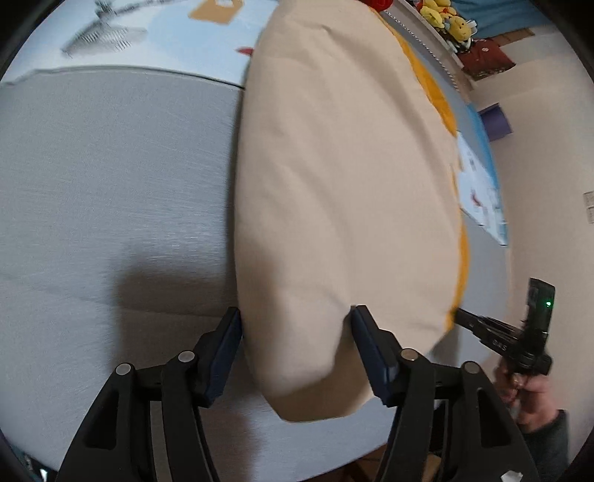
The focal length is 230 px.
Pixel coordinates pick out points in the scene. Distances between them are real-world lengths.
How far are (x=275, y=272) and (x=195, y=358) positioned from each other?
0.053m

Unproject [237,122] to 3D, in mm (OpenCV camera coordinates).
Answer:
(-48, -106, 162)

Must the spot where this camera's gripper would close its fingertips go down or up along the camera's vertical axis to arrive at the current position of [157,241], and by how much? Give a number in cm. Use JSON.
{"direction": "up", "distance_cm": 4.2}

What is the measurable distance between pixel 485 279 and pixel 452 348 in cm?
29.3

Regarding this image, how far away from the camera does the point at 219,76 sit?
6.11 inches

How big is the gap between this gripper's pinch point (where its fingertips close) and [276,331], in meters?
0.030

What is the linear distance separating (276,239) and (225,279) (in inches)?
2.43

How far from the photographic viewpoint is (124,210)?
4.65 inches

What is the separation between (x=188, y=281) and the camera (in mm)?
138

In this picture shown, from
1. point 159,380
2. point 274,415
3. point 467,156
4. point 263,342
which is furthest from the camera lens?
point 467,156

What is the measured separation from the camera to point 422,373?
0.205 ft

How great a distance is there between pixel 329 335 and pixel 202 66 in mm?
243

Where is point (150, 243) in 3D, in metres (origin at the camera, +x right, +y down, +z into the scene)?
(-0.094, -0.006, 0.127)

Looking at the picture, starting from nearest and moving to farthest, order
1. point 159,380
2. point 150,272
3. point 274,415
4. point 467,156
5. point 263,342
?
point 159,380 → point 263,342 → point 150,272 → point 274,415 → point 467,156

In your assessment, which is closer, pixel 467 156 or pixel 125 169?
pixel 125 169

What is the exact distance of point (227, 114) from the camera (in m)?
0.158

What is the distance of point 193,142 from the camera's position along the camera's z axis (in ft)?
0.474

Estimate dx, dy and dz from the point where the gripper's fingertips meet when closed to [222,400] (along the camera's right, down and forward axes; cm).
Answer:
(-5.4, 7.6, 0.7)

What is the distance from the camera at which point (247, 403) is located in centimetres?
14.6

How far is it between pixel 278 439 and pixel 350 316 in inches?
5.63

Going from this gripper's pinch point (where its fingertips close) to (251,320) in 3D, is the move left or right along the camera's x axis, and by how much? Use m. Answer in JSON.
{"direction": "left", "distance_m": 0.022}

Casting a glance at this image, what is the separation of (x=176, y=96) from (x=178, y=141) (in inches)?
1.88

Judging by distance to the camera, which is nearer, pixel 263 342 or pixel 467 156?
pixel 263 342

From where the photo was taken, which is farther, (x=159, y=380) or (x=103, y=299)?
(x=103, y=299)

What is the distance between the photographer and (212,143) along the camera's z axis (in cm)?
15.2

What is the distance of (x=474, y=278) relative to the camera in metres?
0.414

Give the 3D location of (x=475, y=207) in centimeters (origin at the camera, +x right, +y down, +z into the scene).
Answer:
(48.9, -12.2, 47.2)
